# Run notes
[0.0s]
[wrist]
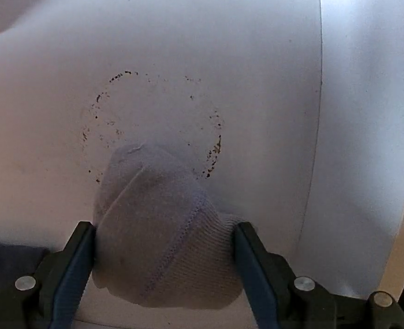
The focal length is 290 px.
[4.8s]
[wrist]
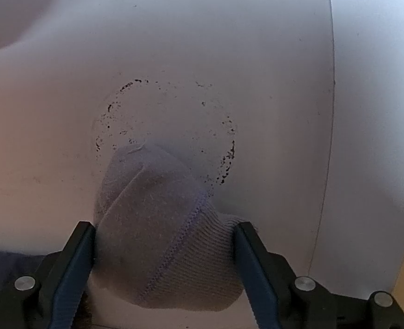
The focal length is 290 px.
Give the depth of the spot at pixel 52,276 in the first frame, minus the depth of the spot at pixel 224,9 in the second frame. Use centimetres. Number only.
-6.4
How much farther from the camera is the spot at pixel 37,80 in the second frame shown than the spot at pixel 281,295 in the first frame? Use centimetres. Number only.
6.8
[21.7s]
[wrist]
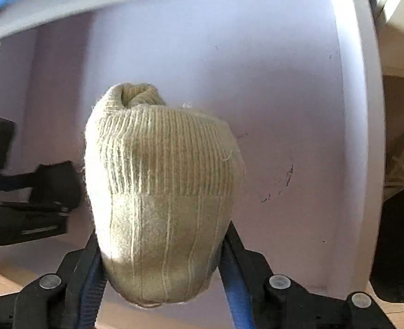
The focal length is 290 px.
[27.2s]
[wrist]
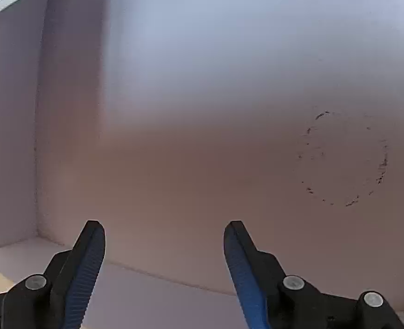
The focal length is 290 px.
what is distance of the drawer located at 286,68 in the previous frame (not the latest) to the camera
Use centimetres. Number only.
28.8
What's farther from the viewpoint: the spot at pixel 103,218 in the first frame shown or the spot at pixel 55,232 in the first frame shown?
spot at pixel 55,232 in the first frame shown
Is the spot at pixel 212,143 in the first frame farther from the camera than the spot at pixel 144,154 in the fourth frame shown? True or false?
false
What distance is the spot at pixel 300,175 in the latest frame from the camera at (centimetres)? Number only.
21.4
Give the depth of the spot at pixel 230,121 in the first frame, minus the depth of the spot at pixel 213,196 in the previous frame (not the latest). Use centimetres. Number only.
6.9
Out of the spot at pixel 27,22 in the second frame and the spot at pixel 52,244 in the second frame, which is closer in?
spot at pixel 27,22 in the second frame
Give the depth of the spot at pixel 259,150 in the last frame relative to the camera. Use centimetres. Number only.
22.5
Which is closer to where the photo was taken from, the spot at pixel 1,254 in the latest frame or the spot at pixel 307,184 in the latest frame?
spot at pixel 307,184 in the latest frame
